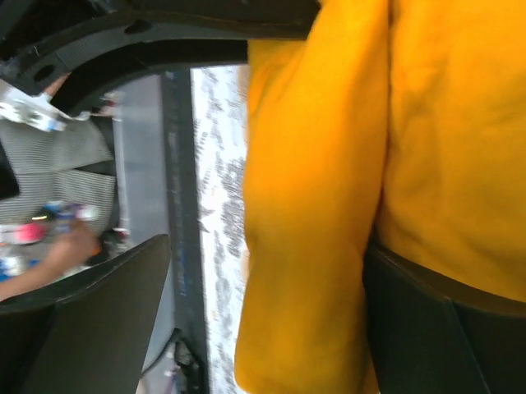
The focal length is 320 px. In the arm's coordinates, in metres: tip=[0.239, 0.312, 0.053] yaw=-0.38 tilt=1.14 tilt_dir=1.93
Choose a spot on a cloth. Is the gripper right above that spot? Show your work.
Cloth: at (399, 103)
Spot straight below the gripper: (315, 232)
Error right in the picture ≈ 0.052 m
Error up in the picture ≈ 0.058 m
Picture right, in the arm's axes = (cos(yaw), sin(yaw)) = (cos(-0.38), sin(-0.38)) = (0.929, -0.371)
Picture up, in the arm's axes = (-sin(yaw), cos(yaw)) = (0.371, 0.929)
Move = error right · picture right + error up · picture up = 0.052 · (0.929, -0.371) + 0.058 · (0.371, 0.929) = (0.070, 0.035) m
Target = tip + move = (0.239, 0.312) + (0.070, 0.035) = (0.309, 0.347) m
Length of the move = √(0.070² + 0.035²) = 0.078 m
Lined up (within 0.02 m)? 0.078 ≥ 0.02, so no
